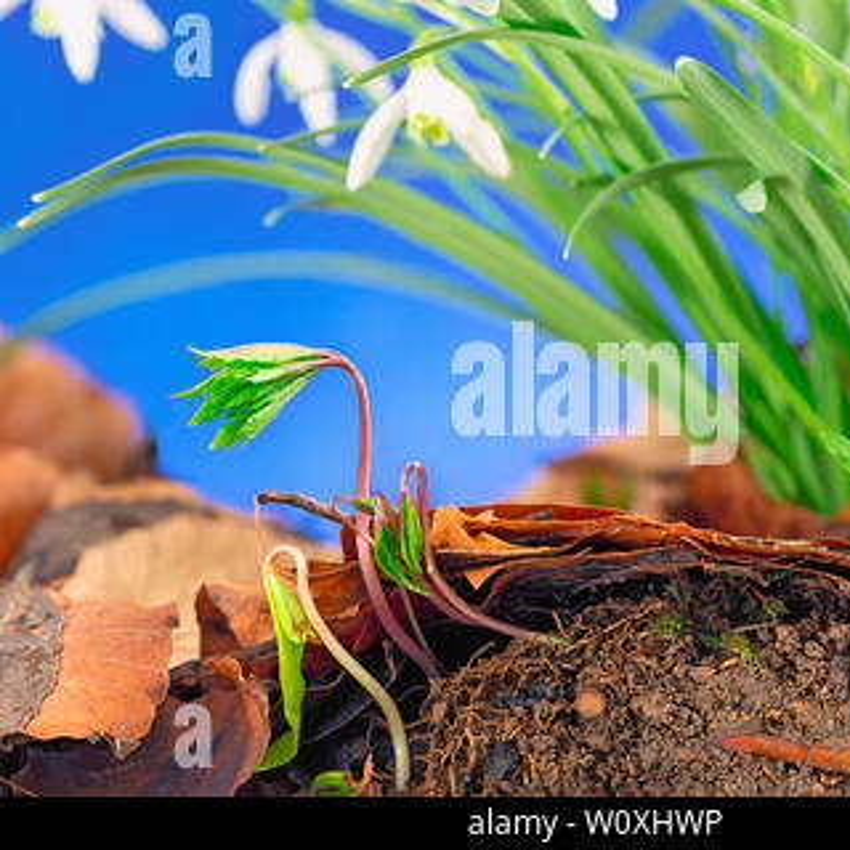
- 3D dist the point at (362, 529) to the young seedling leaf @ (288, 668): 3 centimeters
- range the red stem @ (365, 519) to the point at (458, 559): 2 centimeters
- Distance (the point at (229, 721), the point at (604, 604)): 7 centimeters
